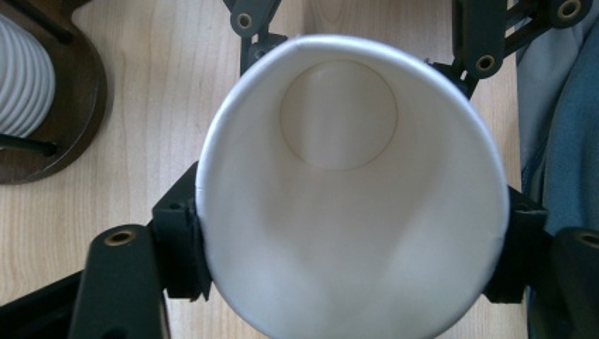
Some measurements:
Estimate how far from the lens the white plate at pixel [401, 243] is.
roughly 10.8cm
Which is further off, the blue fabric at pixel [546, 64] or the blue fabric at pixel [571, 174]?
the blue fabric at pixel [546, 64]
